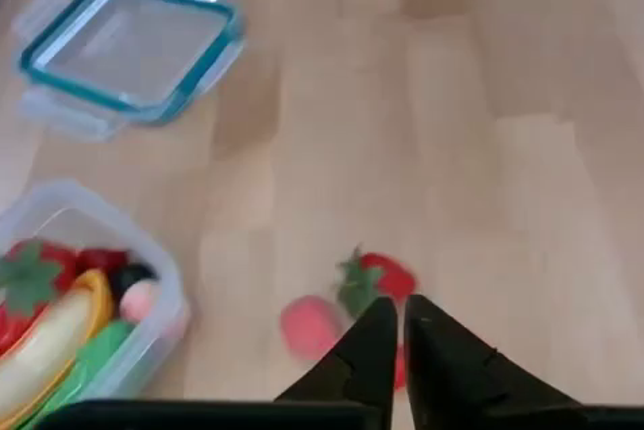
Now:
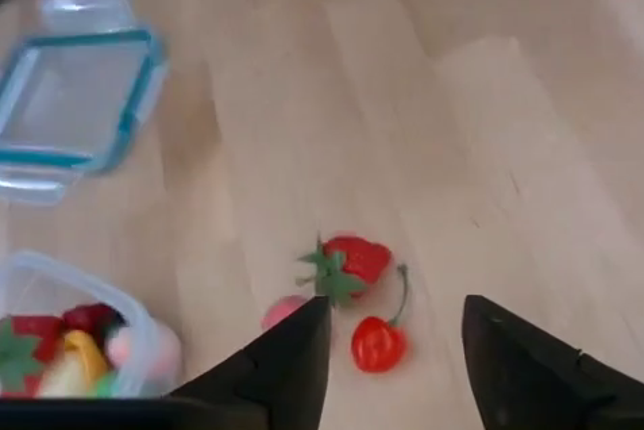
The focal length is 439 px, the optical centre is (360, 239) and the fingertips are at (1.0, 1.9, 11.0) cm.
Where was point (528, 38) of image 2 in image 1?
[584, 126]
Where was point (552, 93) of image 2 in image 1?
[595, 182]
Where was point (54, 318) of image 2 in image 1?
[73, 253]
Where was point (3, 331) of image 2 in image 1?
[29, 250]
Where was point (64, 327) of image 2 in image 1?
[83, 264]
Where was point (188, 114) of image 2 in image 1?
[253, 95]
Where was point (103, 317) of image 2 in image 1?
[120, 265]
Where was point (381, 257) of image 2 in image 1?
[408, 282]
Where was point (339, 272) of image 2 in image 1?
[371, 287]
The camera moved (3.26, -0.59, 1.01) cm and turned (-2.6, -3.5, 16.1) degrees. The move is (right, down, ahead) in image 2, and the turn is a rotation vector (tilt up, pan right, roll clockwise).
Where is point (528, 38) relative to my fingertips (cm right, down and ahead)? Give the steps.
Match in image 1: (584, 126)
Lens distortion: small
Corrected for the turn = (584, 126) rotated by (2.6, 3.5, -16.1) degrees = (577, 36)
Parallax in x = 577 - 528 = 49 px
Pixels from centre = 577 - 360 = 217 px
Depth = (focal length * move right - pixels from centre * move ahead) / parallax = (439 * 3.26 - 217 * 1.01) / 49 = (1431.14 - 219.17) / 49 = 1211.97 / 49 = 24.7 cm
Right of the camera ~ 9.6 cm
Down from the camera ~ -11.4 cm
Offset = (right, down, depth) - fingertips = (9.6, -11.4, 24.7) - (1.0, 1.9, 11.0) = (8.6, -13.3, 13.7) cm
Is that point where the fingertips would close? no
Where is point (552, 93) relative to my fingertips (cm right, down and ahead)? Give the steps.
Match in image 1: (595, 182)
Lens distortion: small
Corrected for the turn = (595, 182) rotated by (2.6, 3.5, -16.1) degrees = (604, 90)
Parallax in x = 604 - 552 = 52 px
Pixels from centre = 604 - 360 = 244 px
Depth = (focal length * move right - pixels from centre * move ahead) / parallax = (439 * 3.26 - 244 * 1.01) / 52 = (1431.14 - 246.44) / 52 = 1184.7 / 52 = 22.8 cm
Right of the camera = (x - centre x) * depth / focal length = (552 - 360) * 22.8 / 439 = 10.0 cm
Down from the camera = (y - centre y) * depth / focal length = (93 - 239) * 22.8 / 439 = -7.6 cm
Offset = (right, down, depth) - fingertips = (10.0, -7.6, 22.8) - (1.0, 1.9, 11.0) = (9.0, -9.5, 11.8) cm
Is that point where the fingertips would close? no
